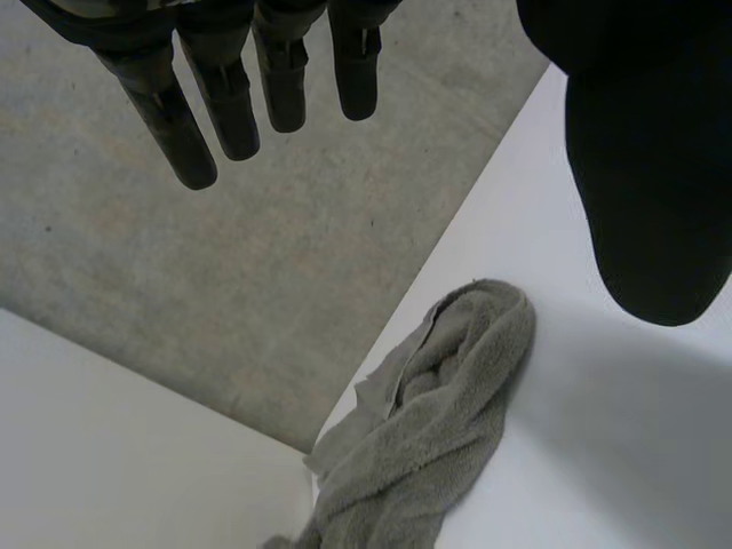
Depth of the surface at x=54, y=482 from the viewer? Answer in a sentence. The distance from the camera to the surface at x=54, y=482 comes out to 43.5 cm.
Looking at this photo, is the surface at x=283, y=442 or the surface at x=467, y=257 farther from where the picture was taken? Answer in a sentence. Checking the surface at x=283, y=442 against the surface at x=467, y=257, the farther from the camera turns out to be the surface at x=283, y=442.
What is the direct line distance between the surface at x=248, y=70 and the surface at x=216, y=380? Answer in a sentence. The distance of the surface at x=248, y=70 from the surface at x=216, y=380 is about 43.9 cm.
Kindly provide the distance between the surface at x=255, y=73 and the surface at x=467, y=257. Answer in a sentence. The segment joining the surface at x=255, y=73 and the surface at x=467, y=257 has a length of 36.8 cm.
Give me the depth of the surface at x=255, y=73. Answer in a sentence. The surface at x=255, y=73 lies at roughly 59.2 cm from the camera.
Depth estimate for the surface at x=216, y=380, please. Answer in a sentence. In this image, the depth of the surface at x=216, y=380 is roughly 66.6 cm.
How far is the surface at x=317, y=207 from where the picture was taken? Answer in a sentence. The photo places the surface at x=317, y=207 at a depth of 64.0 cm.
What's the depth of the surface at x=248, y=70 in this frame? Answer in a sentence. Measured from the camera, the surface at x=248, y=70 is 59.1 cm away.
